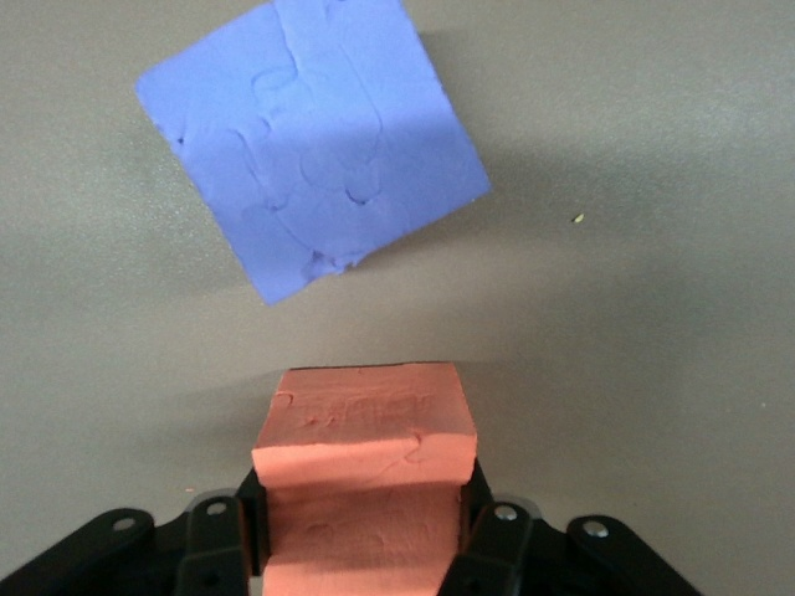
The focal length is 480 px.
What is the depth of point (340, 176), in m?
0.11
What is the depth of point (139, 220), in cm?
16.7
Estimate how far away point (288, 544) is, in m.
0.13
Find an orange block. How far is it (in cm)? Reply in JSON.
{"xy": [363, 452], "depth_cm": 12.5}
